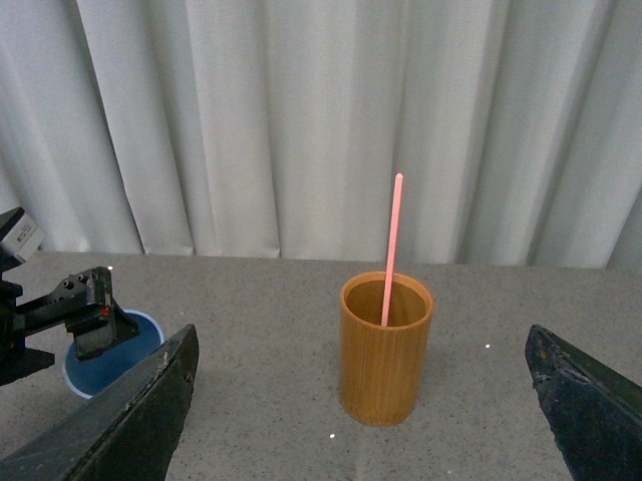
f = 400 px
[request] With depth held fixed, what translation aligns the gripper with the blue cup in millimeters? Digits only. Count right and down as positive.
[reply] (-202, +191)
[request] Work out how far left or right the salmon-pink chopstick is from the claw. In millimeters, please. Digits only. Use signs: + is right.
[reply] +55
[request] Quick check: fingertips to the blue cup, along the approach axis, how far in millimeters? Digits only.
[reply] 148
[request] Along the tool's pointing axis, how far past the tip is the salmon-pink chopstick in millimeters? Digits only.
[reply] 239
